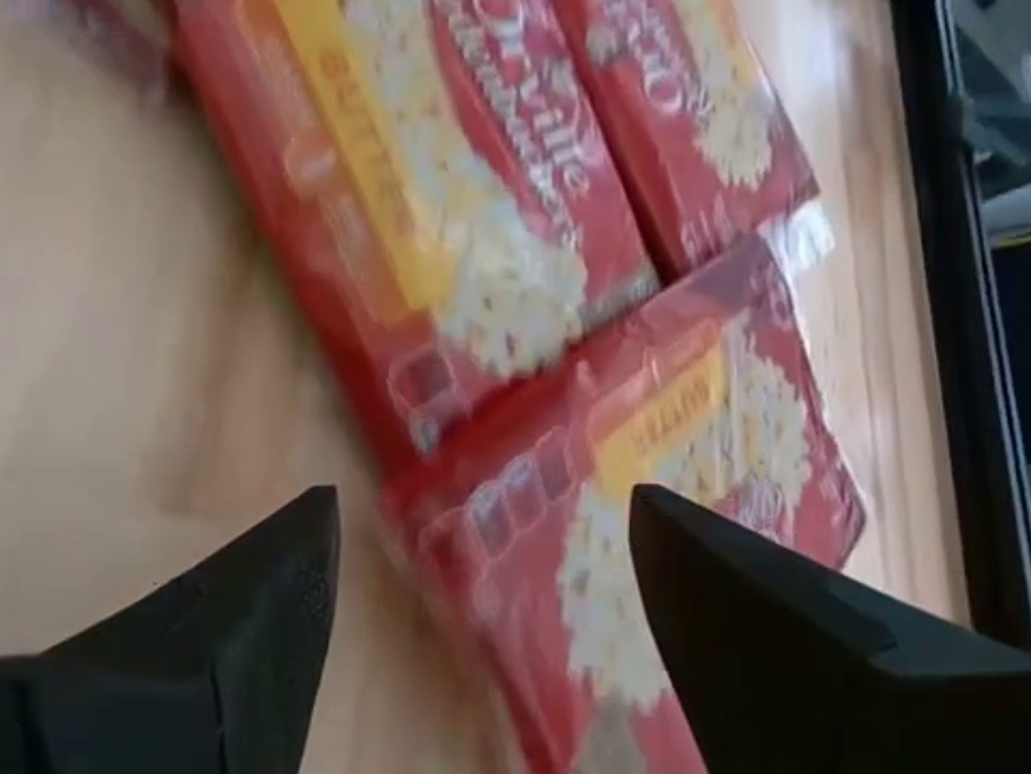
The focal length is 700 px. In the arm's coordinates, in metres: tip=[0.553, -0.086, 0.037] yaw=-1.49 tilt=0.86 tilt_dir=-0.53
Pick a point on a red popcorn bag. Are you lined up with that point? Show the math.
Red popcorn bag: pixel (404, 125)
Going straight down, the gripper lands at: (444, 518)
Gap right in the picture ≈ -0.009 m
Gap up in the picture ≈ 0.076 m
Picture right, in the arm's axes = (cos(yaw), sin(yaw)) = (cos(-1.49), sin(-1.49)) = (0.081, -0.997)
Picture up, in the arm's axes = (-sin(yaw), cos(yaw)) = (0.997, 0.081)
Move = gap right * picture right + gap up * picture up = -0.009 * (0.081, -0.997) + 0.076 * (0.997, 0.081) = (0.075, 0.015) m
Target = tip + move = (0.553, -0.086) + (0.075, 0.015) = (0.628, -0.071) m
Length of the move = sqrt(0.075^2 + 0.015^2) = 0.076 m
Lined up (within 0.02 m)? 0.076 >= 0.02, so no
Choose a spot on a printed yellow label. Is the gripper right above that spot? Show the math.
Printed yellow label: pixel (428, 254)
Going straight down, the gripper lands at: (444, 518)
Gap right in the picture ≈ -0.001 m
Gap up in the picture ≈ 0.051 m
Picture right, in the arm's axes = (cos(yaw), sin(yaw)) = (cos(-1.49), sin(-1.49)) = (0.081, -0.997)
Picture up, in the arm's axes = (-sin(yaw), cos(yaw)) = (0.997, 0.081)
Move = gap right * picture right + gap up * picture up = -0.001 * (0.081, -0.997) + 0.051 * (0.997, 0.081) = (0.051, 0.005) m
Target = tip + move = (0.553, -0.086) + (0.051, 0.005) = (0.604, -0.081) m
Length of the move = sqrt(0.051^2 + 0.005^2) = 0.051 m
Lined up (within 0.02 m)? 0.051 >= 0.02, so no
